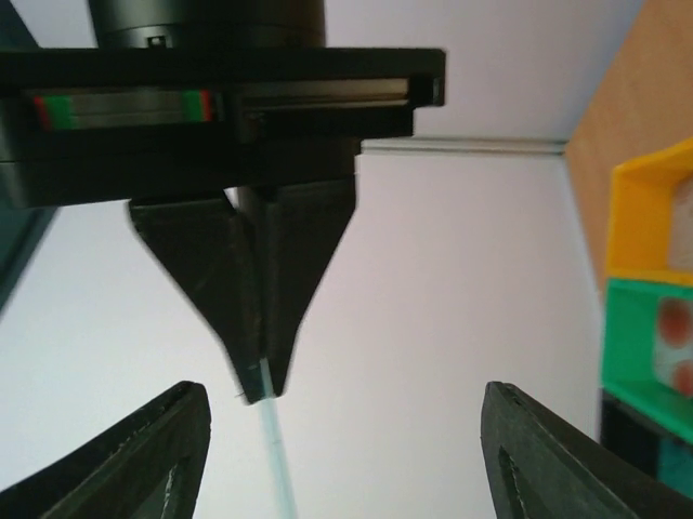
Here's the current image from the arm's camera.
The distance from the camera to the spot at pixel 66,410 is 59.5 cm.
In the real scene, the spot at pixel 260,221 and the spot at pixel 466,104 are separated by 73.0 cm, point to point.
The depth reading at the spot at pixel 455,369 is 60.3 cm.
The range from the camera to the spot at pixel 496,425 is 8.5 cm.
